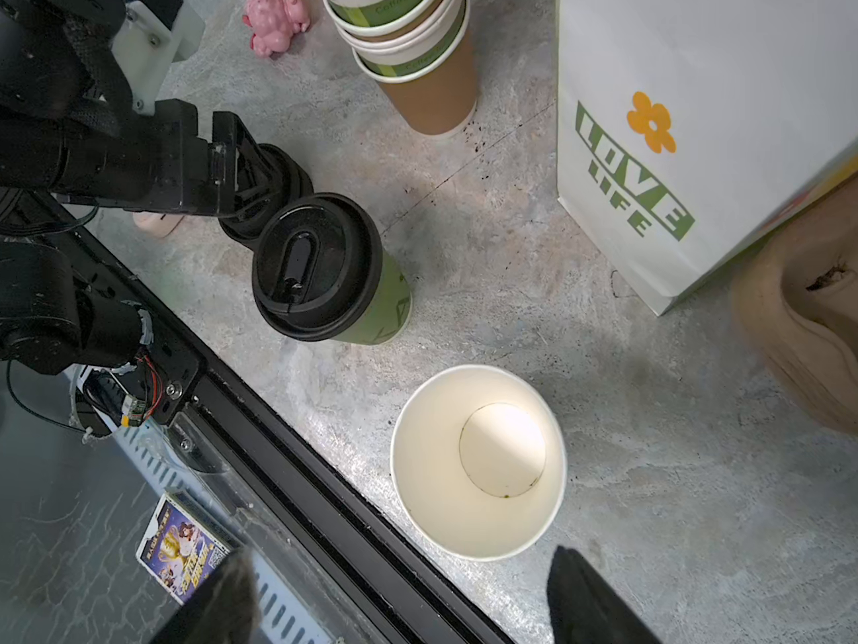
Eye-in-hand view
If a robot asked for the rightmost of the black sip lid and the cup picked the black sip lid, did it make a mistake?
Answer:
Yes
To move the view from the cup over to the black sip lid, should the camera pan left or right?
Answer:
Left
